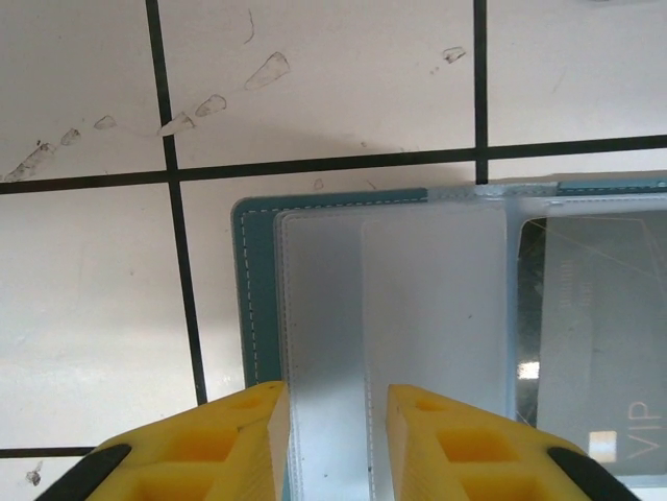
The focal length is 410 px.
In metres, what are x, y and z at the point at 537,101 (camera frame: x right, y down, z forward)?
(0.063, -0.046, 0.125)

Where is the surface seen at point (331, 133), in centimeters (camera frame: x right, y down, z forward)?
(0.0, -3.8, 13.0)

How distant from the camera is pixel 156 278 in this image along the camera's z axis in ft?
0.47

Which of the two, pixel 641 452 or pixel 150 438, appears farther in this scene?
pixel 641 452

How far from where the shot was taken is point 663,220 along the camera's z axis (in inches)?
4.76

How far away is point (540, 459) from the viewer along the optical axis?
0.06m

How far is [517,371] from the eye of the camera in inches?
4.98

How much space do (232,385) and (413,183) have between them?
9.4 cm

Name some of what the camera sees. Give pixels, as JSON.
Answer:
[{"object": "card holder", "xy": [257, 303]}]

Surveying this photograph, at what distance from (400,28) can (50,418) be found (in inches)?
7.28

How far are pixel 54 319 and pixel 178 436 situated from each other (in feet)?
0.36

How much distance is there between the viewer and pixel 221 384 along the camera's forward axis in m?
0.15

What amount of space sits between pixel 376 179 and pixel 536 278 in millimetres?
57

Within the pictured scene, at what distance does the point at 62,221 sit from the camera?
0.14 m

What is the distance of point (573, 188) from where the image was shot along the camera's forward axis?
0.12 meters

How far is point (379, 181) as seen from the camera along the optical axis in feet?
0.43

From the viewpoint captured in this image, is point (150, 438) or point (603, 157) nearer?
point (150, 438)
